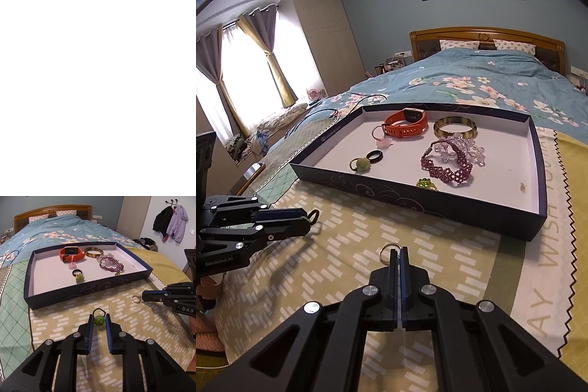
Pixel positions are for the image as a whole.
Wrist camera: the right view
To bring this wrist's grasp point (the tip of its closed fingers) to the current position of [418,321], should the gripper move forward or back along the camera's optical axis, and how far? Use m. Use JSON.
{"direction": "back", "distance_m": 0.064}

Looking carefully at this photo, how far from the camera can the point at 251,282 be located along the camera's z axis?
147mm

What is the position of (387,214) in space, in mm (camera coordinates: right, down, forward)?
(-4, 17, 169)

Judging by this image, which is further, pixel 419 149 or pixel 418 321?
pixel 419 149

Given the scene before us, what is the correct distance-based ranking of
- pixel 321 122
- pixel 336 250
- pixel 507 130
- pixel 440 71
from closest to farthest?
pixel 336 250 → pixel 507 130 → pixel 321 122 → pixel 440 71

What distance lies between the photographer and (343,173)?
17.6cm

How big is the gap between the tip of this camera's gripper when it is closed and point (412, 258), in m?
0.013

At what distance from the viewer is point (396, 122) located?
30.4 centimetres

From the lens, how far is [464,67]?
2.789 feet

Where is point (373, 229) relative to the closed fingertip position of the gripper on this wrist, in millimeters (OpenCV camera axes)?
(-21, -16, 35)

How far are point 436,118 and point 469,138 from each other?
0.076 metres

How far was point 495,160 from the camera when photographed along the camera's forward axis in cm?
18.4

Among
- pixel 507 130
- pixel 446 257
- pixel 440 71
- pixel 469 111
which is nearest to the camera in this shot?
pixel 446 257

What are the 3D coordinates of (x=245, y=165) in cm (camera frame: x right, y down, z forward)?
(-158.7, -36.4, 152.9)

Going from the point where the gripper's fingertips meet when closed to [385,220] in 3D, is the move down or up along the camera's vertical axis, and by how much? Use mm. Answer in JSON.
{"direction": "up", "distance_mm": 24}

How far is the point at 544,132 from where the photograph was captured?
191 millimetres

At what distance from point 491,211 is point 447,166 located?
92mm

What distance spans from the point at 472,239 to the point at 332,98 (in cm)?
121.0

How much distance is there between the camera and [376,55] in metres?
2.169

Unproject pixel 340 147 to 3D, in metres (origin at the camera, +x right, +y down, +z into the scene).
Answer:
(-0.086, -0.082, 0.293)

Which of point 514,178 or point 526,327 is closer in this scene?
point 526,327

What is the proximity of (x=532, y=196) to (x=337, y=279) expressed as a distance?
0.188 meters

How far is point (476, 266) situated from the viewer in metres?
0.115

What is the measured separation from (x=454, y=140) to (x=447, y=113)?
98 mm

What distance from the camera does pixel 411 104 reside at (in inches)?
11.16

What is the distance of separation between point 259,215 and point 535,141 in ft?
1.006

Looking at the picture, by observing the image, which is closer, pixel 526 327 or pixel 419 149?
pixel 526 327
